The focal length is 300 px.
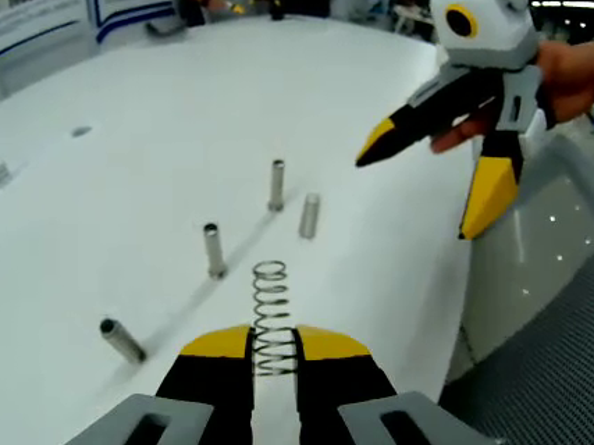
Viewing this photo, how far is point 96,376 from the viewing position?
16.7cm

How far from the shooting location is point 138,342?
0.195 metres

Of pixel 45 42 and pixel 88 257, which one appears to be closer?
pixel 88 257

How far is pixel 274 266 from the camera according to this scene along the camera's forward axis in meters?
0.265

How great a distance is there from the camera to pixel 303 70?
2.168 ft

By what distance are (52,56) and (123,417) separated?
114.3 centimetres

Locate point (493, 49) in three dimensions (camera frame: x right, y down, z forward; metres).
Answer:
(0.141, -0.112, 0.144)

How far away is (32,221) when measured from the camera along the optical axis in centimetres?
25.1

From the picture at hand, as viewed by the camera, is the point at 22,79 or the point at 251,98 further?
the point at 22,79

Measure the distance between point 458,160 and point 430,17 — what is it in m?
5.773

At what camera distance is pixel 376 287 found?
0.847 feet

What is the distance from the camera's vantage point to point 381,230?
308mm

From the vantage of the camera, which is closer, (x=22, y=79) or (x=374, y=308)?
(x=374, y=308)

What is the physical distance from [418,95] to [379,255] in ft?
0.507

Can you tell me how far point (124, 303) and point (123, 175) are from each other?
0.186 m

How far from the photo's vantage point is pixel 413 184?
36.9 cm

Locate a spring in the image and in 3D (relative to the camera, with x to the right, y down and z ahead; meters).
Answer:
(271, 309), at (-0.019, 0.072, 0.234)

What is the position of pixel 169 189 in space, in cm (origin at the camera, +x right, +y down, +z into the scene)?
(-14.8, -3.6, 31.8)
